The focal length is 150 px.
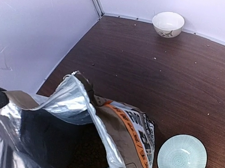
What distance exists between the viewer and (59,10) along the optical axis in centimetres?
59.3

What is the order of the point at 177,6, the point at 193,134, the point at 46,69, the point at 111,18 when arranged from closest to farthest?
the point at 193,134 < the point at 177,6 < the point at 46,69 < the point at 111,18

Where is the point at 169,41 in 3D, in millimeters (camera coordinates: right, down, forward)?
(207, -160, 528)

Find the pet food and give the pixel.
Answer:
(90,152)

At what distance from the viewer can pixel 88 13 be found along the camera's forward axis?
728mm

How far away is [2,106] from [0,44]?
439mm

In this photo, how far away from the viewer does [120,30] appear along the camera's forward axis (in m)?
0.634

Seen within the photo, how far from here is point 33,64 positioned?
0.594 meters

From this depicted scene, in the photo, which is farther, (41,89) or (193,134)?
(41,89)

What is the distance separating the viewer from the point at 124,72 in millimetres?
509

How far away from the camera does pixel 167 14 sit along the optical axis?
0.523m

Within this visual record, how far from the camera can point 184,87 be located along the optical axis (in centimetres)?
41.8

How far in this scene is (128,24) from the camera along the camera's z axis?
2.115 feet

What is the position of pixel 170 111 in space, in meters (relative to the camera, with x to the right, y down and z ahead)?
(0.158, 0.075, 0.395)

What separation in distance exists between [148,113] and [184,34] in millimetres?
348

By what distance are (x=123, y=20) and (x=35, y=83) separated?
1.598 ft

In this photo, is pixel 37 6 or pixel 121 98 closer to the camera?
pixel 121 98

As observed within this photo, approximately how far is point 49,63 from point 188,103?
1.927 feet
